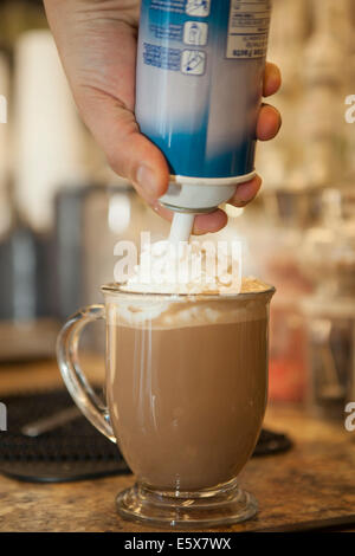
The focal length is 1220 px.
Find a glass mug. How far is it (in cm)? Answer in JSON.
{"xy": [178, 398], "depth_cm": 62.7}
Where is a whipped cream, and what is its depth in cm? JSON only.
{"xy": [187, 269], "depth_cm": 63.4}
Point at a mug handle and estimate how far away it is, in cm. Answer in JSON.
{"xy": [77, 373], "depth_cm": 69.7}
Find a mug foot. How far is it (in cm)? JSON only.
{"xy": [187, 506], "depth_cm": 63.6}
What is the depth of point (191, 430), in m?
0.630
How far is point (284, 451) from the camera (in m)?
0.782
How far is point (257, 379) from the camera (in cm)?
64.9
